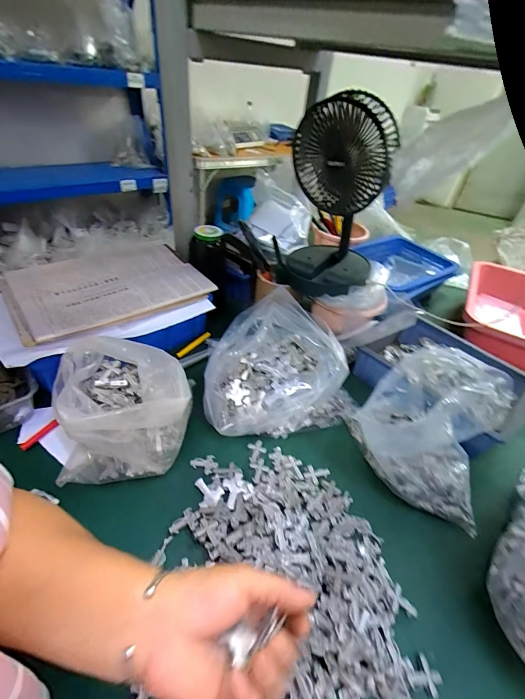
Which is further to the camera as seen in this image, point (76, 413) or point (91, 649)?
point (76, 413)

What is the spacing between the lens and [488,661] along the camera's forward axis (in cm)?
31.3

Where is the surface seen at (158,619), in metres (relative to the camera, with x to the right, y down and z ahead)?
(-0.065, 0.169, 0.205)

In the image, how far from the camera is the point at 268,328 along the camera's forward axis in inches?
19.95

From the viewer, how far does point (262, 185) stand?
2.408 feet

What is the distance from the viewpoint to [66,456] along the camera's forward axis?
410 millimetres

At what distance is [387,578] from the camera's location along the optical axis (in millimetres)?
344

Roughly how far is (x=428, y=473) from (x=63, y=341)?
19.38 inches

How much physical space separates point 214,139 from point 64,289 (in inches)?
66.01

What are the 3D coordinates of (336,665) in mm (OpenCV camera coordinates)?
(64, 271, 282)

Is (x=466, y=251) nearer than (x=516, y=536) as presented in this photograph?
No

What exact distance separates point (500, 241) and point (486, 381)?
2121 mm

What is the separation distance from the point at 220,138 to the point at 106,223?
34.64 inches

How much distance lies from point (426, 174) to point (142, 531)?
45.1 centimetres

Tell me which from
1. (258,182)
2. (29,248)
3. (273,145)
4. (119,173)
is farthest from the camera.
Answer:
(273,145)

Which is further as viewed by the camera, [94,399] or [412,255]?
[412,255]

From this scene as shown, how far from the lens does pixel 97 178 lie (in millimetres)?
1902

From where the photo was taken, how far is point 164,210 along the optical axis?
6.766 feet

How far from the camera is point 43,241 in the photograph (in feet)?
6.280

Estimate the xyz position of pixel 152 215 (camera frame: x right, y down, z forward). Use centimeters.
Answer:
(-69.9, -85.0, 208.1)

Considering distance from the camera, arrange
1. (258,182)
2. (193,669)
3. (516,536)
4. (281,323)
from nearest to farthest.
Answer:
(193,669)
(516,536)
(281,323)
(258,182)

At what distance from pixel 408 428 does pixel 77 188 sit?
7.190 ft

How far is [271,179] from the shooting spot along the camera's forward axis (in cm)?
71.9
